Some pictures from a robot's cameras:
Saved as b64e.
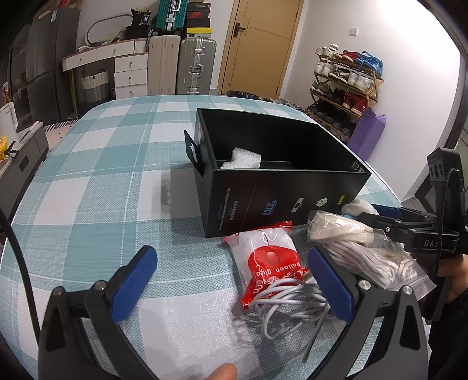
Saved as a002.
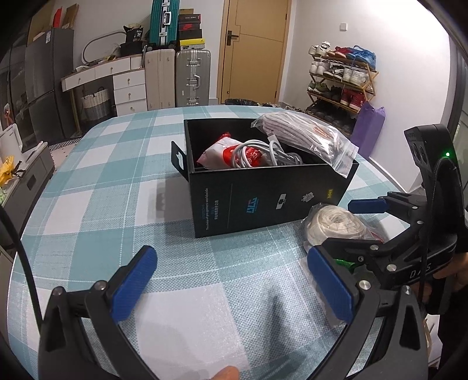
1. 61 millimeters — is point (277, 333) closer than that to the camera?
no
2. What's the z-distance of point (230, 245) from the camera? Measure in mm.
~162 millimeters
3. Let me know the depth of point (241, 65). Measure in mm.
~1900 millimeters
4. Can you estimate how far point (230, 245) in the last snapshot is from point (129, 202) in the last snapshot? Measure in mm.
~130 millimeters
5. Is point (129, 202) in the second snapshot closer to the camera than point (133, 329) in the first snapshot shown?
no
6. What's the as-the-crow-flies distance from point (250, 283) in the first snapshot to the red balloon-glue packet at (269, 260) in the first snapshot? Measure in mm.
~22 millimeters
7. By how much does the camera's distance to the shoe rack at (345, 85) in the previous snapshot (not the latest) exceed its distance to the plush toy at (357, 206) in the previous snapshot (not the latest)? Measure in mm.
~903 millimeters
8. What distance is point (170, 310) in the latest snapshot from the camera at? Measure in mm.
~110 millimeters
